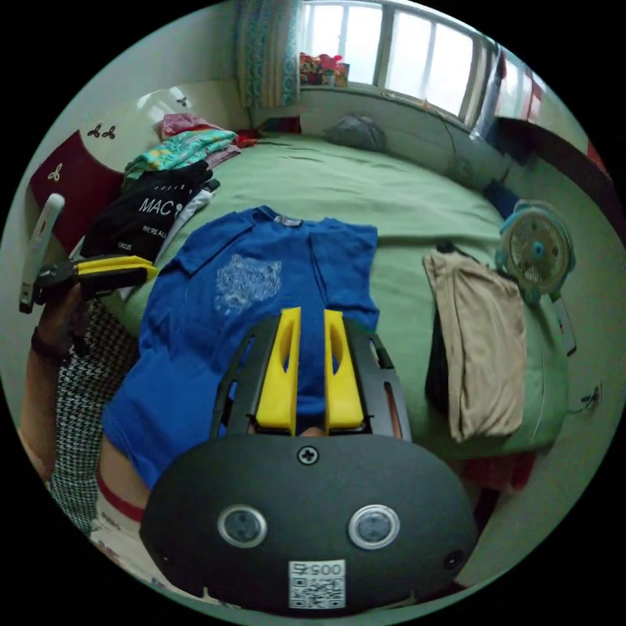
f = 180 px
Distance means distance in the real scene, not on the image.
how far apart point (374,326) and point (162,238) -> ~0.542 m
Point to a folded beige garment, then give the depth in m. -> (476,339), 0.252 m
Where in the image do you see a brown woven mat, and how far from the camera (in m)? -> I don't see the brown woven mat anywhere in the frame.
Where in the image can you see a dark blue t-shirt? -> (215,313)
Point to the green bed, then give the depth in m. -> (365,189), 0.549 m
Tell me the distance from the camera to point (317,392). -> ~0.259 m
